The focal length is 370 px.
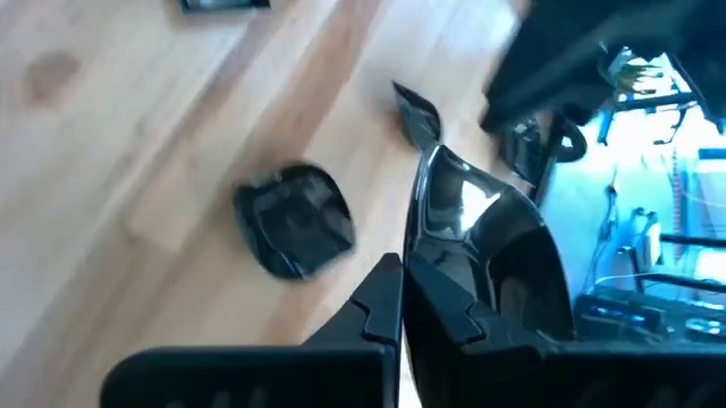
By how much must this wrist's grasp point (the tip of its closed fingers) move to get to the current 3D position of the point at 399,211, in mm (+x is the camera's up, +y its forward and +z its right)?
(12, 267, 21)

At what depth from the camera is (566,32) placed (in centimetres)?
15.5

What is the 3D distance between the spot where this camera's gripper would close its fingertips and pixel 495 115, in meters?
0.12

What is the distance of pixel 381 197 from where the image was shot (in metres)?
0.36

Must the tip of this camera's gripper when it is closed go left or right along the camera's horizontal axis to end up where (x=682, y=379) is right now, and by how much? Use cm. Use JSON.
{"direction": "right", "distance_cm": 1.9}

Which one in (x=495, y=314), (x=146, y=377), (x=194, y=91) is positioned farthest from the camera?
(x=194, y=91)

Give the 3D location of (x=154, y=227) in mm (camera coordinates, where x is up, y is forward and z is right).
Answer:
(-15, 239, -141)

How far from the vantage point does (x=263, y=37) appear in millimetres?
278

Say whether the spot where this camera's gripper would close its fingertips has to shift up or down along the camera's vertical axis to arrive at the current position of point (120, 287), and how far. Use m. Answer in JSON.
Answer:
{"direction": "down", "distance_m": 0.034}

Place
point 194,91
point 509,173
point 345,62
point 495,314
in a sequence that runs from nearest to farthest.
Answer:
point 495,314 < point 194,91 < point 345,62 < point 509,173

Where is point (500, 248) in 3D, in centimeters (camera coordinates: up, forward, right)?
(-1.6, 13.6, 4.9)

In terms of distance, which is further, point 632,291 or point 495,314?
point 632,291

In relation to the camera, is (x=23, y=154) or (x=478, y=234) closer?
(x=478, y=234)

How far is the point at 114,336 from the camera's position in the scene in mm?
228

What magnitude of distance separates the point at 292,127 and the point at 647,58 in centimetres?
23.5

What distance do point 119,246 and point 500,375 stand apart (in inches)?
9.91

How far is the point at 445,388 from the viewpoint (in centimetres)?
6.5

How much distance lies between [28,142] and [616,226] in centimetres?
380.4

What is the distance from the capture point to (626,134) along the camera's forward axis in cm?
322.9

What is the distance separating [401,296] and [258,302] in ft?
0.78

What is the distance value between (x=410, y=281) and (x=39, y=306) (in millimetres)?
233

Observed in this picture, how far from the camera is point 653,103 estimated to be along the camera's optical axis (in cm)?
296.5

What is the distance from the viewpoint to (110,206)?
0.733ft

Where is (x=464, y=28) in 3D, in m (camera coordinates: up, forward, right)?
(0.205, 0.426, 0.111)

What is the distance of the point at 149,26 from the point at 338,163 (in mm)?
167

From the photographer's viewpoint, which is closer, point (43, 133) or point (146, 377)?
point (146, 377)

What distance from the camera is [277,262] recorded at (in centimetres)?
26.8
